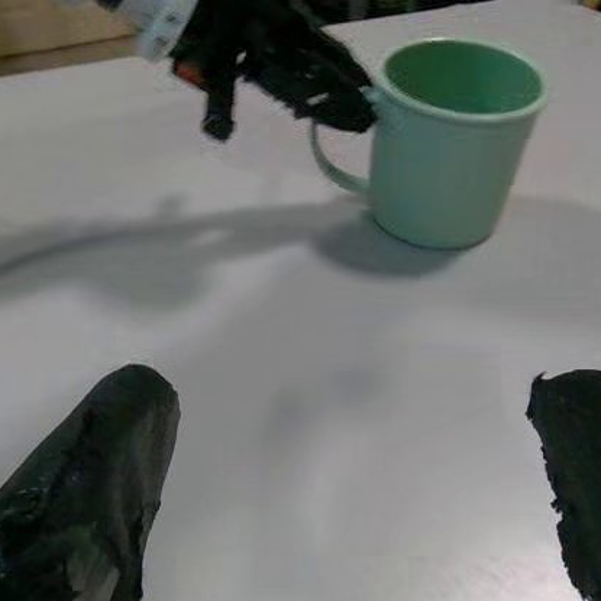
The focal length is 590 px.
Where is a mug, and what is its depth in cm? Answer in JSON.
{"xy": [449, 144], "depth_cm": 27.9}
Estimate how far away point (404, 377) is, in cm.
26.6
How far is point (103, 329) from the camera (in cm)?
28.5
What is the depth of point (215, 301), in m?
0.298
